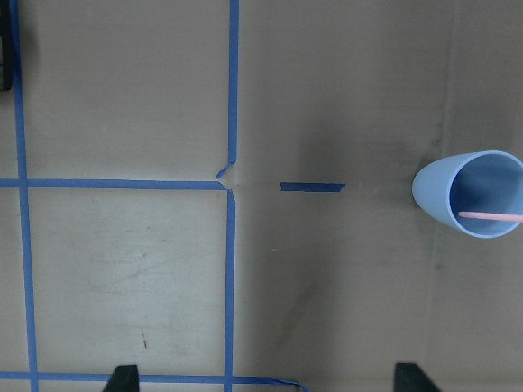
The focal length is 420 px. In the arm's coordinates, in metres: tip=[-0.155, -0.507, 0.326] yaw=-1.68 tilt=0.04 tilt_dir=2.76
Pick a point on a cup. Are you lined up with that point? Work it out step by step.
Cup: pixel (469, 194)
Spot straight below the gripper: (250, 227)
Error right in the picture ≈ 0.241 m
Error up in the picture ≈ 0.039 m
Picture right, in the arm's axes = (cos(yaw), sin(yaw)) = (cos(-1.68), sin(-1.68)) = (-0.109, -0.994)
Picture up, in the arm's axes = (-sin(yaw), cos(yaw)) = (0.994, -0.109)
Move = error right * picture right + error up * picture up = 0.241 * (-0.109, -0.994) + 0.039 * (0.994, -0.109) = (0.012, -0.244) m
Goal = tip + move = (-0.155, -0.507) + (0.012, -0.244) = (-0.143, -0.751) m
Distance to move = sqrt(0.012^2 + (-0.244)^2) = 0.244 m
Lined up (within 0.02 m)? 0.244 >= 0.02, so no
